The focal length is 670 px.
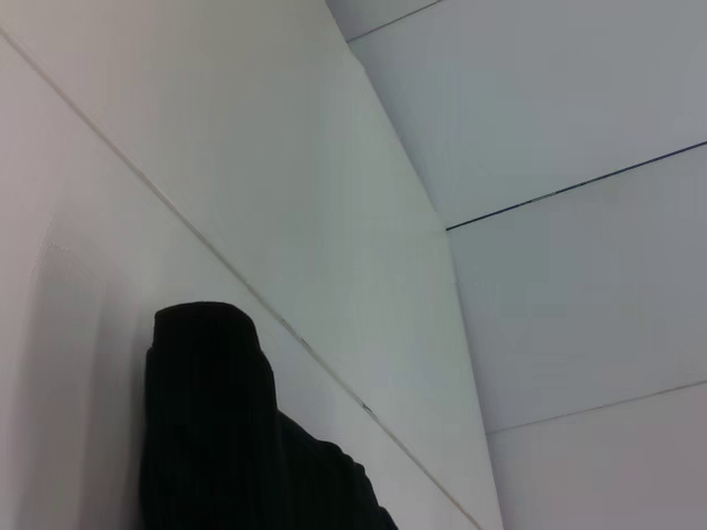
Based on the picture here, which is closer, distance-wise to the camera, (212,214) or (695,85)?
(212,214)

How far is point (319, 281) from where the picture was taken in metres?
0.52

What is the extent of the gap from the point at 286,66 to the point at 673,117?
2.083 ft

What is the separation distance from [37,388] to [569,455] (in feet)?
2.45

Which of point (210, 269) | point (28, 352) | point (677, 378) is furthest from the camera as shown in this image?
point (677, 378)

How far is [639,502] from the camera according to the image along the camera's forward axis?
2.580ft

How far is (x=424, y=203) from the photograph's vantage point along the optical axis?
102.3 centimetres

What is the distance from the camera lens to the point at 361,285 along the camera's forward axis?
612mm

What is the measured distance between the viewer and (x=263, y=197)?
469 millimetres

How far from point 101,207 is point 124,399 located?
0.09 m

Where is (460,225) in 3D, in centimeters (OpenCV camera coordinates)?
(18.4, -6.9, 108.4)

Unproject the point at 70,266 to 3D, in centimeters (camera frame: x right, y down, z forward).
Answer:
(-10.9, -0.1, 26.8)

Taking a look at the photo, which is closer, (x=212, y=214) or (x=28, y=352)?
(x=28, y=352)

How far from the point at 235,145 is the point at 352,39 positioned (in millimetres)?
591

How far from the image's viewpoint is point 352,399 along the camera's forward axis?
1.670 ft

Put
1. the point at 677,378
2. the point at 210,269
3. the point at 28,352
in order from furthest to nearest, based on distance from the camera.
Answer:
the point at 677,378, the point at 210,269, the point at 28,352

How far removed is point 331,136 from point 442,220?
0.45 m

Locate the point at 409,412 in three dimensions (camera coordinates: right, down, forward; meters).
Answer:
(0.059, 0.134, 0.627)

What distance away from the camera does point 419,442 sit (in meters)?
0.63

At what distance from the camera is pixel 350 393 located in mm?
507

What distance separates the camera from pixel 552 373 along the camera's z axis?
0.91 m

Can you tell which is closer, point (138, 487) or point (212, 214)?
point (138, 487)

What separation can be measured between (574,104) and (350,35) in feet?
1.11
